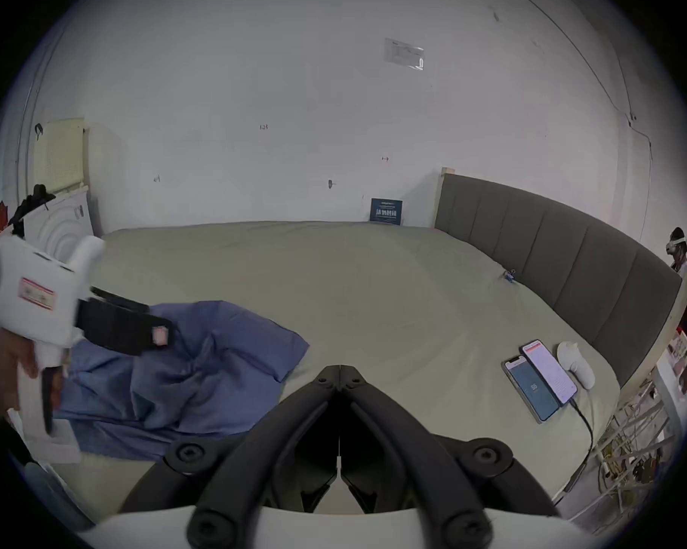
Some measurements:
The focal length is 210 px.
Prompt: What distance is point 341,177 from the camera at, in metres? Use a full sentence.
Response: From the viewpoint of this photo, point 341,177 is 0.992 metres away.

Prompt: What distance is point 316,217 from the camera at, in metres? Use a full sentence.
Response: From the viewpoint of this photo, point 316,217 is 1.073 metres away.

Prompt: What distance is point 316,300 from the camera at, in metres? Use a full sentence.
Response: From the viewpoint of this photo, point 316,300 is 0.437 metres away.

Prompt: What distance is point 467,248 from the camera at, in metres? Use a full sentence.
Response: From the viewpoint of this photo, point 467,248 is 0.735 metres away.

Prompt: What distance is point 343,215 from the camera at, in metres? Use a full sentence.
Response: From the viewpoint of this photo, point 343,215 is 1.089 metres away.

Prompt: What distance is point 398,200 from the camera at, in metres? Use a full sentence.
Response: From the viewpoint of this photo, point 398,200 is 1.087 metres away.

